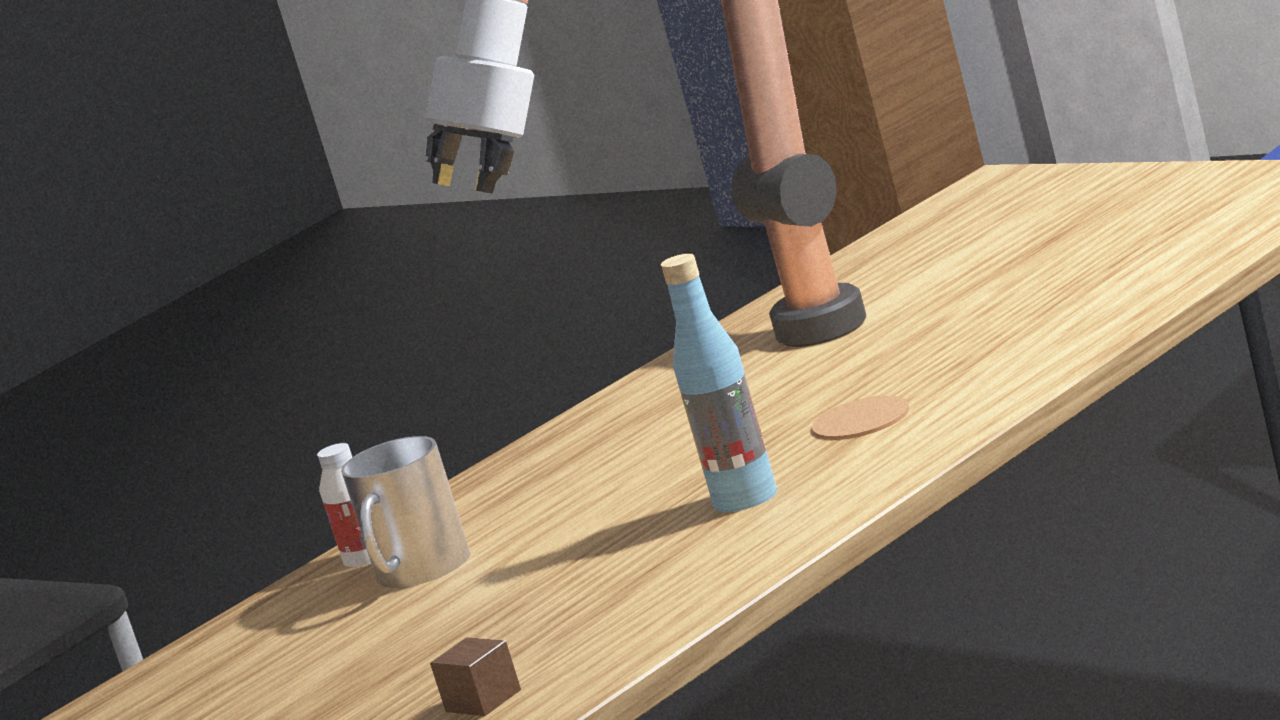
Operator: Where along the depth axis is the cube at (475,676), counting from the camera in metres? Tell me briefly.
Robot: The cube at (475,676) sits about 2.46 metres away.
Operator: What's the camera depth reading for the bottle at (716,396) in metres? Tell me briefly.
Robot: 2.71 metres or so.
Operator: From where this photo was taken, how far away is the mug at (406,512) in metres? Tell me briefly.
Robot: Close to 2.77 metres.
